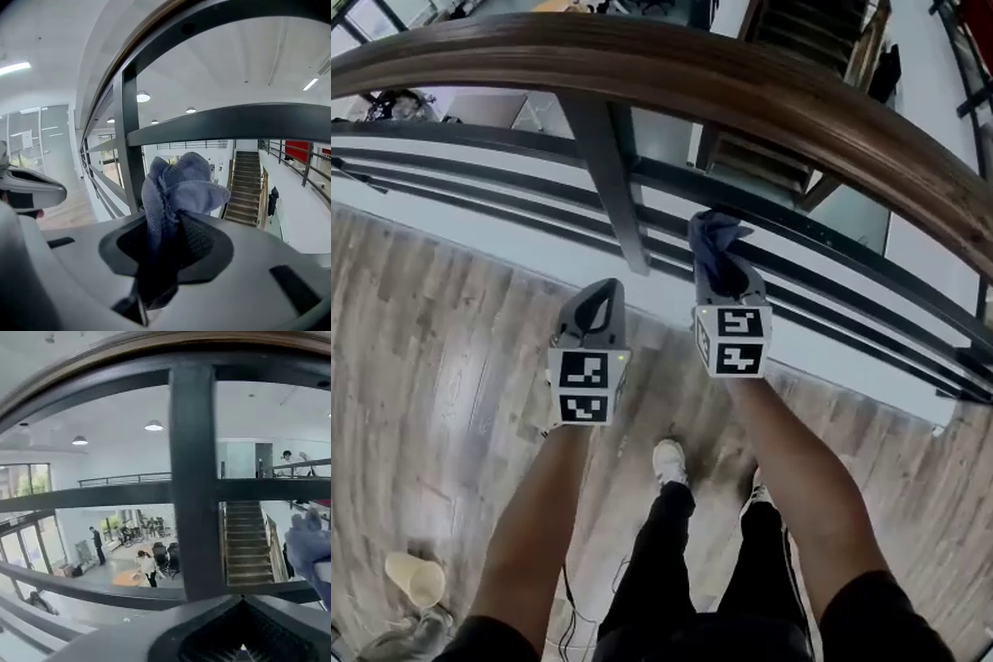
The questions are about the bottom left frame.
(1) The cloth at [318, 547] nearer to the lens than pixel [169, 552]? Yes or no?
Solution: yes
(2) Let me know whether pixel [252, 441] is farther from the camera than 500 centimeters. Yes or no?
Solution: yes
